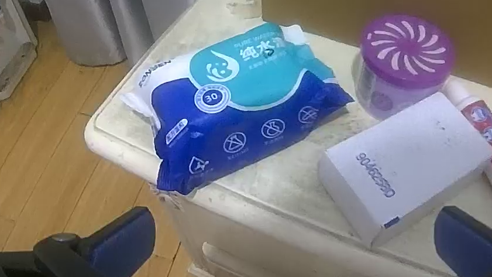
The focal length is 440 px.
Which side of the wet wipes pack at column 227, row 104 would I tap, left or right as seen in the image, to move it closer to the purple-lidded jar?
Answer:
left
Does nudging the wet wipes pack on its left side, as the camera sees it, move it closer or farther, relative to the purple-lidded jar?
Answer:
closer
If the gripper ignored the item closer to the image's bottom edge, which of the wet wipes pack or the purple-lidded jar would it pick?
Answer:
the purple-lidded jar
